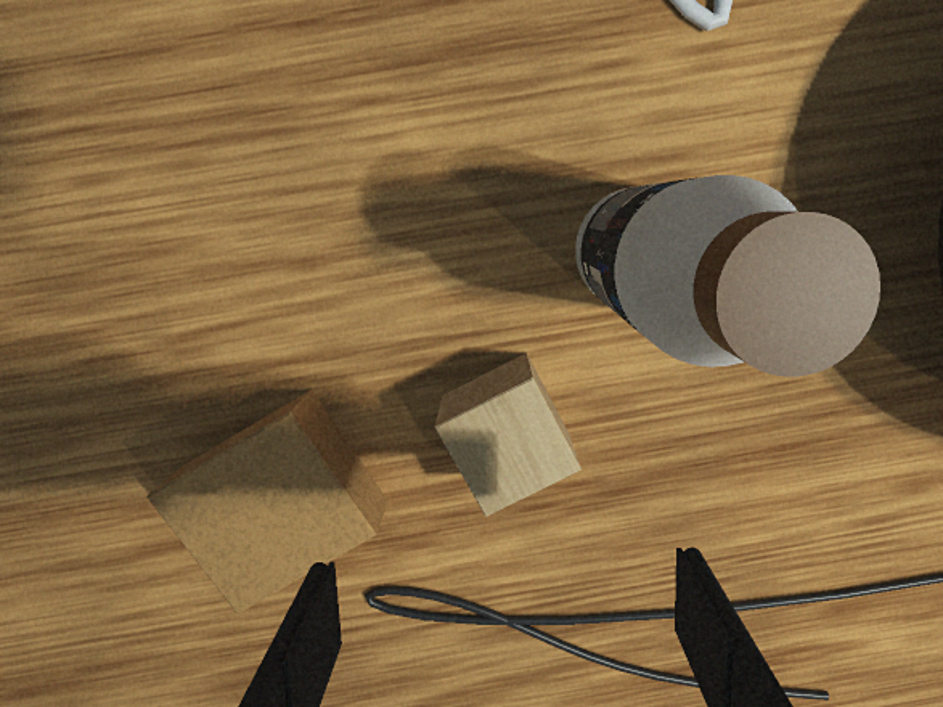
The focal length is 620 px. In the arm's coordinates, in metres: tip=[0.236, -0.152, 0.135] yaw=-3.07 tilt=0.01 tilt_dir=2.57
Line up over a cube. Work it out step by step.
Cube: at (506, 436)
Where the gripper would land: (502, 471)
Error right in the picture ≈ 0.002 m
Error up in the picture ≈ 0.013 m
Picture right, in the arm's axes = (cos(yaw), sin(yaw)) = (cos(-3.07), sin(-3.07)) = (-0.997, -0.072)
Picture up, in the arm's axes = (-sin(yaw), cos(yaw)) = (0.072, -0.997)
Move = error right · picture right + error up · picture up = 0.002 · (-0.997, -0.072) + 0.013 · (0.072, -0.997) = (-0.001, -0.013) m
Target = tip + move = (0.236, -0.152) + (-0.001, -0.013) = (0.235, -0.165) m
Distance to move = √((-0.001)² + (-0.013)²) = 0.013 m
Lined up already (within 0.02 m)? 0.013 < 0.02, so yes
